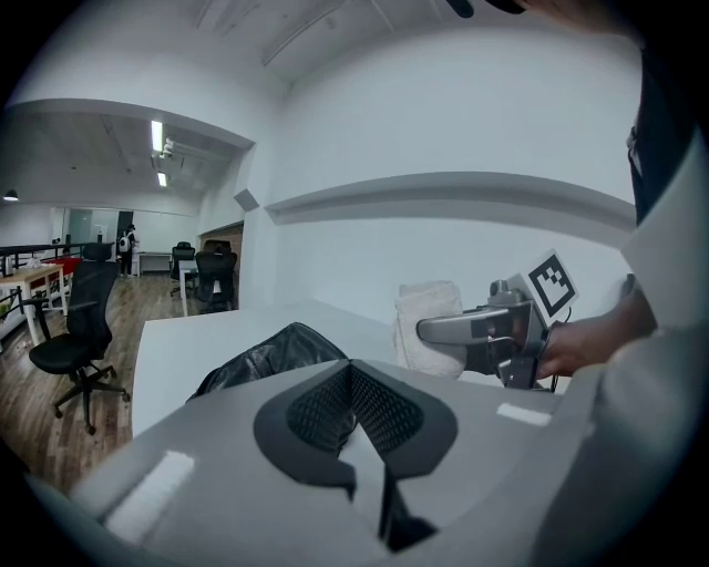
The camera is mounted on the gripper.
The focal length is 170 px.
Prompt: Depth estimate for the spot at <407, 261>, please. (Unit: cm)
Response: 83.5 cm

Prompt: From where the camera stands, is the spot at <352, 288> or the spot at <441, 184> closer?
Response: the spot at <441, 184>

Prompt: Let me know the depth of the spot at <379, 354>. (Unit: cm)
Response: 57.5 cm

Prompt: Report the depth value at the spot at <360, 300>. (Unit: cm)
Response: 100.4 cm

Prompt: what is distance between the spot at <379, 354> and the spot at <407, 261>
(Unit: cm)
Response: 48.7 cm

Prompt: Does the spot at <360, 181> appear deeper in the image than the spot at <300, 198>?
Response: no

